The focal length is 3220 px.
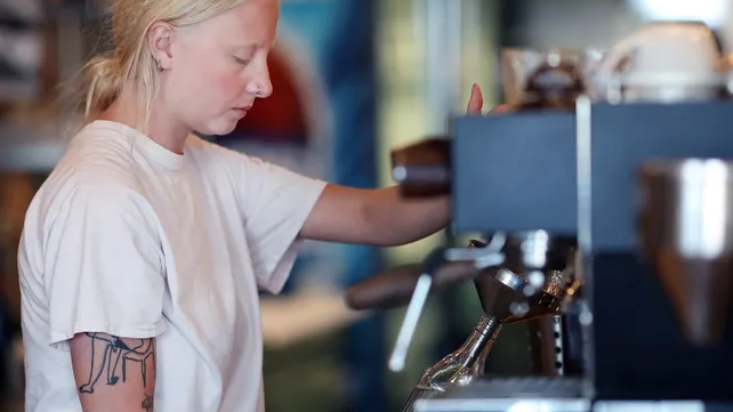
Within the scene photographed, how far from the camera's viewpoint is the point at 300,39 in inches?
426

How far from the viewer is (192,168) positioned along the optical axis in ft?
14.8

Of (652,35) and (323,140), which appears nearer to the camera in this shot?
(652,35)

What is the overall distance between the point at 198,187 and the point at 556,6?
41.0ft

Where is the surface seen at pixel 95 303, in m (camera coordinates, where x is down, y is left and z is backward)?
(0.12, 0.33, -3.96)

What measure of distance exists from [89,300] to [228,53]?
1.60ft

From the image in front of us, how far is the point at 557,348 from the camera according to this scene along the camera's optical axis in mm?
4044

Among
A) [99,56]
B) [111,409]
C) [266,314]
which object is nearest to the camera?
[111,409]

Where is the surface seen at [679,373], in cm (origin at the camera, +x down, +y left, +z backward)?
(17, -32, -323)

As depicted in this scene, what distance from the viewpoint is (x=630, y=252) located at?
328 centimetres

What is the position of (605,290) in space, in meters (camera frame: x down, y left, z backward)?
(0.09, -0.24, -3.28)

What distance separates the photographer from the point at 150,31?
4.26m

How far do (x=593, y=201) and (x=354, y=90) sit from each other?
761 centimetres

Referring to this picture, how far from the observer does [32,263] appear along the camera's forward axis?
13.7ft

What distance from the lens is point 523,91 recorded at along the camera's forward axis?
3518 millimetres

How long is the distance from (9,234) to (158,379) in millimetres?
4092

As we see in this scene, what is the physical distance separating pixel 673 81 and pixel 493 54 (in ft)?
45.0

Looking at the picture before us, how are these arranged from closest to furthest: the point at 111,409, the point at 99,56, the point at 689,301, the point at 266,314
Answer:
the point at 689,301
the point at 111,409
the point at 99,56
the point at 266,314

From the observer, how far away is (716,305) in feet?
9.75

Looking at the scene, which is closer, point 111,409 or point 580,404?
point 580,404

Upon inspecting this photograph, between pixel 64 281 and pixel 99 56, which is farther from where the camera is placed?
pixel 99 56

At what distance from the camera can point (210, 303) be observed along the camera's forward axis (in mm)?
4266

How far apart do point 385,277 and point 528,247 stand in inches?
20.1
